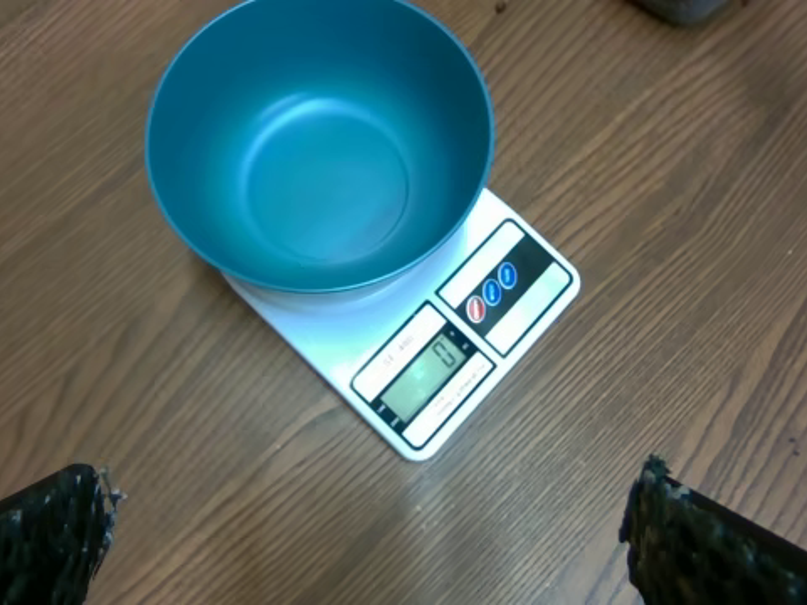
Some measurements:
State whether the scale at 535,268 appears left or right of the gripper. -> right
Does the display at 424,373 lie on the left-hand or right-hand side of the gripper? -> right
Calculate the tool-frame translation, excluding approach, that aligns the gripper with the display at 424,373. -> right by 0.030m / down by 0.100m
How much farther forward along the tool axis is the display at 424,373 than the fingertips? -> 0.190m
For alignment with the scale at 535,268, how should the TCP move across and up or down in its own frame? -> right by 0.098m / down by 0.053m
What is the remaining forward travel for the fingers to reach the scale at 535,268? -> 0.233m
